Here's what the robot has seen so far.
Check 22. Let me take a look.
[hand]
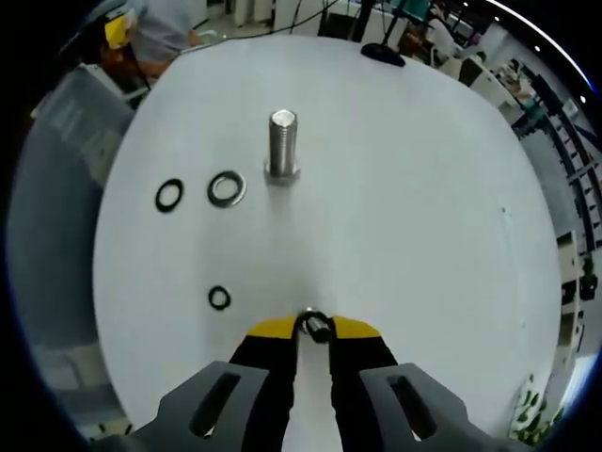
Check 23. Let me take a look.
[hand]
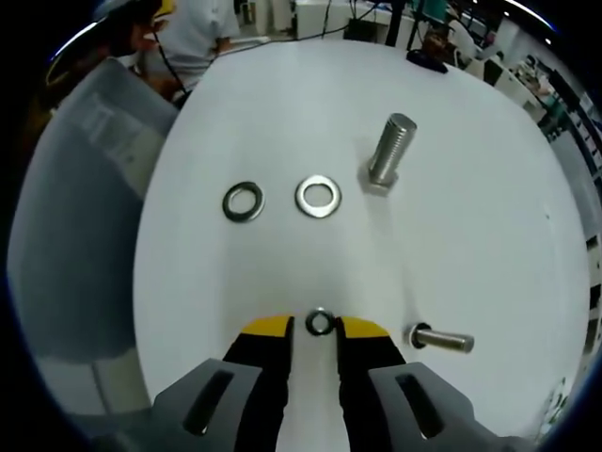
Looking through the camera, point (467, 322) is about 11.2 centimeters away.
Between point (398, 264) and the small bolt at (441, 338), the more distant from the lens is point (398, 264).
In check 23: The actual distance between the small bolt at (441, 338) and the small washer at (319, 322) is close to 7.7 centimeters.
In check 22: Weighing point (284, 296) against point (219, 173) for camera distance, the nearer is point (284, 296).
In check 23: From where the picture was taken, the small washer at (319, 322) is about 12.0 centimeters away.
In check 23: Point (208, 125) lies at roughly 18.8 centimeters from the camera.
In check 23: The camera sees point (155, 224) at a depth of 14.7 centimeters.
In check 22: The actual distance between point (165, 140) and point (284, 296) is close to 21.5 centimeters.
